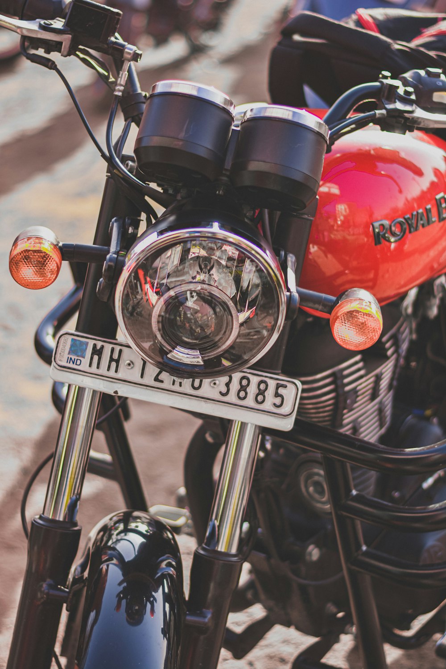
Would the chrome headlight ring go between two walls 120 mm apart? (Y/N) N
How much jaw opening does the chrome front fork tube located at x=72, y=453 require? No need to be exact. About 39 mm across.
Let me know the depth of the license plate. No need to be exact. 1159 mm, roughly.
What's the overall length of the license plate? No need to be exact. Approximately 280 mm.
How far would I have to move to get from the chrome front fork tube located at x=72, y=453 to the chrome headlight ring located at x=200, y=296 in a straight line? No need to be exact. They're about 291 mm apart.
